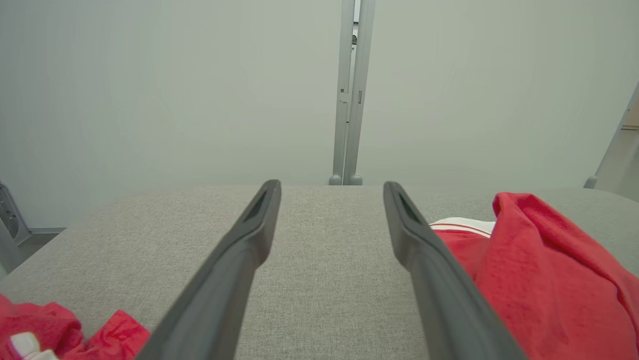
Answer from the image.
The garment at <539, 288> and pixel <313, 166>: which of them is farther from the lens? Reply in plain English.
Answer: Pixel <313, 166>, by depth.
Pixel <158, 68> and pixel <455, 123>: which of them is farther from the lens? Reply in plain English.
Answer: Pixel <455, 123>, by depth.
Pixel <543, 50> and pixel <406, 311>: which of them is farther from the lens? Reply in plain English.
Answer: Pixel <543, 50>, by depth.
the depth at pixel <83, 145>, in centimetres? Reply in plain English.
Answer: Close to 72.8 cm.
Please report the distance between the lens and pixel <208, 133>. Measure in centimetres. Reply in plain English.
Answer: 74.4 cm or so.
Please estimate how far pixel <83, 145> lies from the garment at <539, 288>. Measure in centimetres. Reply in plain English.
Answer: Estimated: 101.4 cm.
